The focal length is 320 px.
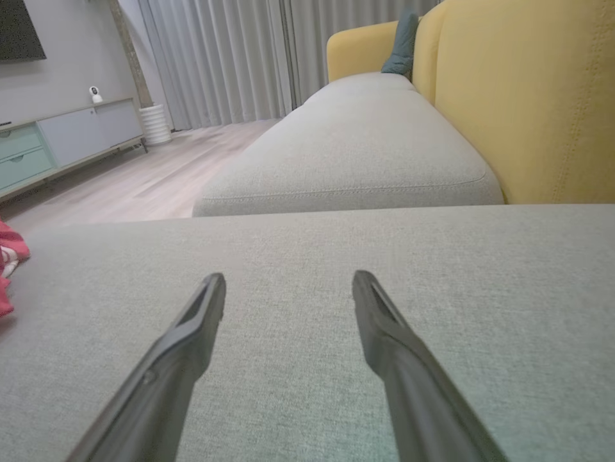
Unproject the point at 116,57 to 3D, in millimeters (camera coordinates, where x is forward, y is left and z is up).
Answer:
(3068, 1878, 1714)

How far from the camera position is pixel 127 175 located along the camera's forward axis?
2.264m

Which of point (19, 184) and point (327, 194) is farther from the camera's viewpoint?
point (19, 184)

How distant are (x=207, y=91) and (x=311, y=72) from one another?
1.221 meters

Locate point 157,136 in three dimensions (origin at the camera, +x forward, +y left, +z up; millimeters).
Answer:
(3240, 1552, 981)

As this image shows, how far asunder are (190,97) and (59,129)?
1.948 meters

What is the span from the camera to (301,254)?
0.271 metres

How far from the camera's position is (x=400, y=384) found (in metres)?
0.069

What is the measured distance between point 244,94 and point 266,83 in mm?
293

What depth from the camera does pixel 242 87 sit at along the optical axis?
142.90 inches

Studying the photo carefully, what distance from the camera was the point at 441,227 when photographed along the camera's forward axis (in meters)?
0.293

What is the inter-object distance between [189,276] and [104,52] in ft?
11.977

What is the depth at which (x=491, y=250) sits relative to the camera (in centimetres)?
24.5

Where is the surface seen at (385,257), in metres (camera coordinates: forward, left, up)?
(0.251, -0.061, -0.021)

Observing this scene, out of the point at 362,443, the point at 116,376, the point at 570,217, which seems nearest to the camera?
the point at 362,443

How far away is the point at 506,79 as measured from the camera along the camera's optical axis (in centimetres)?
56.0

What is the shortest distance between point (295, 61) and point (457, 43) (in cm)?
280.3

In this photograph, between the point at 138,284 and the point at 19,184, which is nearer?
the point at 138,284

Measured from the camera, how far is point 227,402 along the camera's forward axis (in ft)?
0.500

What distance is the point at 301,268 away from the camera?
0.823 ft

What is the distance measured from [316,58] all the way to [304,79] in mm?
227

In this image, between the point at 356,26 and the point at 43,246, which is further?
the point at 356,26

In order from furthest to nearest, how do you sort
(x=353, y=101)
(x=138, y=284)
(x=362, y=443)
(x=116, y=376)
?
(x=353, y=101) > (x=138, y=284) > (x=116, y=376) > (x=362, y=443)
